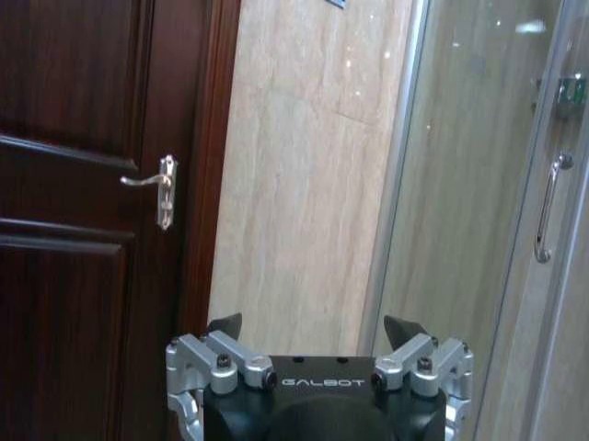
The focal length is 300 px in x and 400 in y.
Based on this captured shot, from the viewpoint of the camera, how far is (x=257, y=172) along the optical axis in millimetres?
763

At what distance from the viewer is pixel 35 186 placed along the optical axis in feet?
2.192

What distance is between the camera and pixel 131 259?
29.83 inches

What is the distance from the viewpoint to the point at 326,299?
89.0 centimetres

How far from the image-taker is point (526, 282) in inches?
22.79

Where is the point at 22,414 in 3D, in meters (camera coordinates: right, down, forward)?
(-0.654, 0.337, 0.724)

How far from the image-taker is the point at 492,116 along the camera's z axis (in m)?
0.662

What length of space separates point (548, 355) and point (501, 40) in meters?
0.498

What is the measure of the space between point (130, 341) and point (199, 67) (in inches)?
21.71

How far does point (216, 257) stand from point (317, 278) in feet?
0.944

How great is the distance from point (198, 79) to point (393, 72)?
0.549 metres

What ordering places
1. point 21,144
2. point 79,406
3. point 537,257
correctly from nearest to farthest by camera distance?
1. point 537,257
2. point 21,144
3. point 79,406

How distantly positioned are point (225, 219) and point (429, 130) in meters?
0.573

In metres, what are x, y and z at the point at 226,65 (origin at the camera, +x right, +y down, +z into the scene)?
(-0.161, -0.276, 0.690)

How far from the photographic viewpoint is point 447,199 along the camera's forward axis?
0.746 meters

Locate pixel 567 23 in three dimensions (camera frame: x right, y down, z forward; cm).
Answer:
(49.5, -27.9, 55.3)

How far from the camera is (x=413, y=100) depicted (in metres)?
0.880

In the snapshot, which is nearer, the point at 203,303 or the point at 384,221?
the point at 203,303

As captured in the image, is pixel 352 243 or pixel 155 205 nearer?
pixel 155 205

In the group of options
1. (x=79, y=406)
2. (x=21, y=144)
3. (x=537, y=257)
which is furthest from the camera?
(x=79, y=406)

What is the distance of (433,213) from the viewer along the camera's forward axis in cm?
78.3

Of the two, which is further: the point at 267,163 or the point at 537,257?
the point at 267,163

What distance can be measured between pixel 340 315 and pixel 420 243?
0.931 ft
